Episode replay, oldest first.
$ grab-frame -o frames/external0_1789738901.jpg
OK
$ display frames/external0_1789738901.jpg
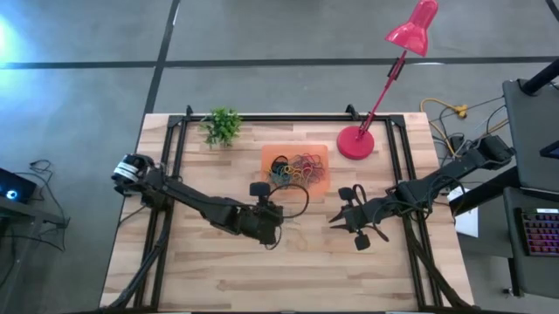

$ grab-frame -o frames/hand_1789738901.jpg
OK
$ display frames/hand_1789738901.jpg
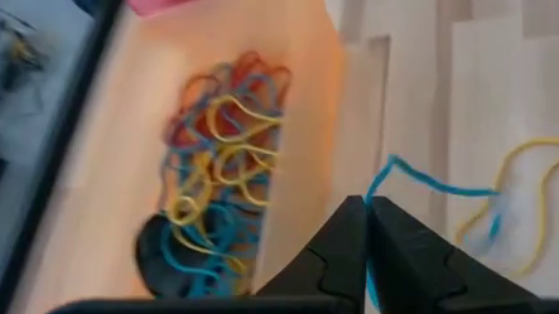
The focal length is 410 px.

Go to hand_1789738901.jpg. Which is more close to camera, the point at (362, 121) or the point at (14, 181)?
The point at (362, 121).
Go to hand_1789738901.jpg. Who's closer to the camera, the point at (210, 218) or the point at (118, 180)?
The point at (210, 218).
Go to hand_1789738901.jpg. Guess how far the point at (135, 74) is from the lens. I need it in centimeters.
37.0 cm.
